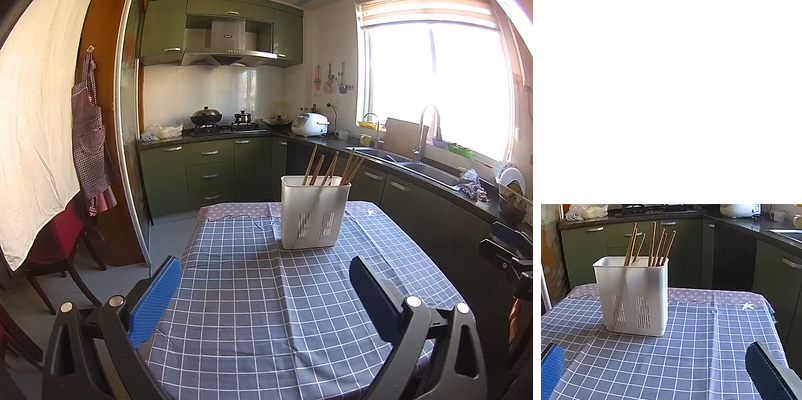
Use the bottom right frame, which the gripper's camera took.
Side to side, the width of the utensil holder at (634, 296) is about 14.3 centimetres.
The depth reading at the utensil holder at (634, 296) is 44.0 centimetres.
